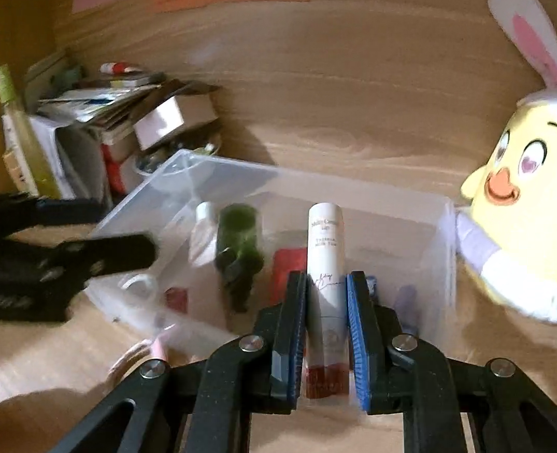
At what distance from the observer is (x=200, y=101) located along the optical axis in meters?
0.34

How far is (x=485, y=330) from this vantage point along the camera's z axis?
0.697ft

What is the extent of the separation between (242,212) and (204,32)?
0.21 metres

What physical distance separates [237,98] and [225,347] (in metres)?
0.33

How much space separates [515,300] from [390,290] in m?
0.11

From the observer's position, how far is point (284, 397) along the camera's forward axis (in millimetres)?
69

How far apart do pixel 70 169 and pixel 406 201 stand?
351mm

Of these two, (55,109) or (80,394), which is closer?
(80,394)

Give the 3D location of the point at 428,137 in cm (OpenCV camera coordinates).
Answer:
(15.3, -9.0, 29.3)

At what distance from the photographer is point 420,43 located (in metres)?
0.24

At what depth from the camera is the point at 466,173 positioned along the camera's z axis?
0.30 m

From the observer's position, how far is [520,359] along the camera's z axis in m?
0.18

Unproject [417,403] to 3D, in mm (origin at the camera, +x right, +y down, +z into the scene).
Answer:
(28, 39, 57)

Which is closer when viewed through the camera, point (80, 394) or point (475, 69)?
point (80, 394)

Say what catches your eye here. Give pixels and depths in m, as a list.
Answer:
- slim white tube (326, 269): 0.118 m

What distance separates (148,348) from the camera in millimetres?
230

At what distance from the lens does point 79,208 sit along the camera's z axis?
0.643ft

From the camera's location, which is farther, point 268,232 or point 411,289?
point 268,232
